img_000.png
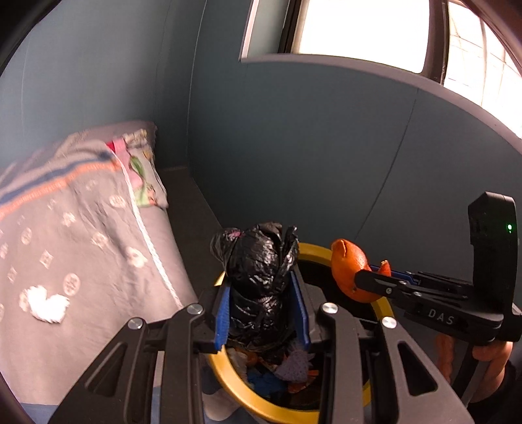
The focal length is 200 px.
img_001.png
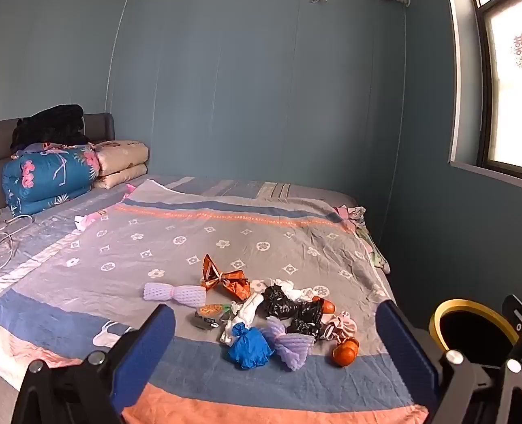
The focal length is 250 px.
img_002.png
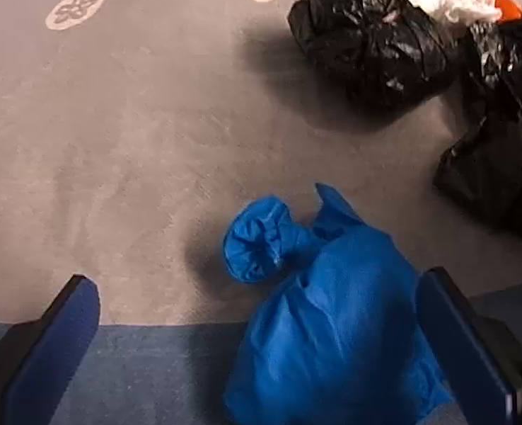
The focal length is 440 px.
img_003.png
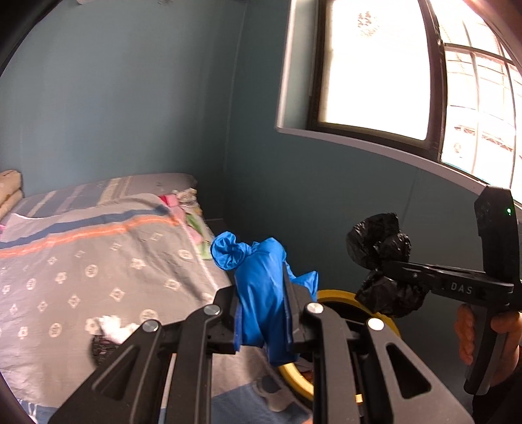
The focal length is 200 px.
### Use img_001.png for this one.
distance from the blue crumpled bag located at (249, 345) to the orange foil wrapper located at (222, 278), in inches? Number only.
8.8

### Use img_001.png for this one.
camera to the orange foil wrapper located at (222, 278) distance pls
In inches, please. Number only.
22.6

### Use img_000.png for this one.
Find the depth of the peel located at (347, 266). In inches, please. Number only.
7.1

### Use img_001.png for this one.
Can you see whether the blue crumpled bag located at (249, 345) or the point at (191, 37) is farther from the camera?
point at (191, 37)

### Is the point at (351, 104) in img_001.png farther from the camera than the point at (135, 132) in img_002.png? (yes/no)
Yes

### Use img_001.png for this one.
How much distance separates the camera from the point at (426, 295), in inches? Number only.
37.1

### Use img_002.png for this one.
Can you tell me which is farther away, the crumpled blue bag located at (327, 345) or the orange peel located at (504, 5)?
orange peel

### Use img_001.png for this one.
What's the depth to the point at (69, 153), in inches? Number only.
46.0

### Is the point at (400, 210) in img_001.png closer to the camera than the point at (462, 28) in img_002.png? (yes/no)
No

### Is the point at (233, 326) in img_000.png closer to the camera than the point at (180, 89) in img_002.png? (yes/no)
Yes

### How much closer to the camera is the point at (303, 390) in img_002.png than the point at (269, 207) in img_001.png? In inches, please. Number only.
38.8

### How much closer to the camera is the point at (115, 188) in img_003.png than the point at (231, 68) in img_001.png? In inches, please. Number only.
26.6

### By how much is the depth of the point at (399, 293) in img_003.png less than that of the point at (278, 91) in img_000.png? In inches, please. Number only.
13.6

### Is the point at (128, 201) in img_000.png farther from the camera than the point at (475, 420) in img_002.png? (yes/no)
Yes

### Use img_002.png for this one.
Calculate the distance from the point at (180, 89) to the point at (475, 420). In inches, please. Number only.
7.7

